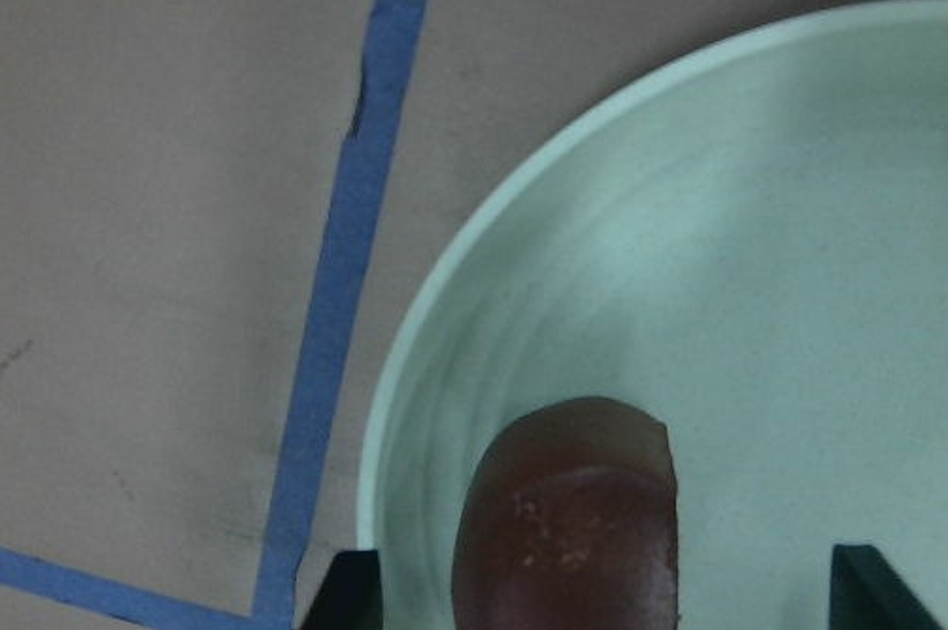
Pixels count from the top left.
Per the end effector's camera, does it need to go up or down to point at the bun? Tell me briefly. Should be up.
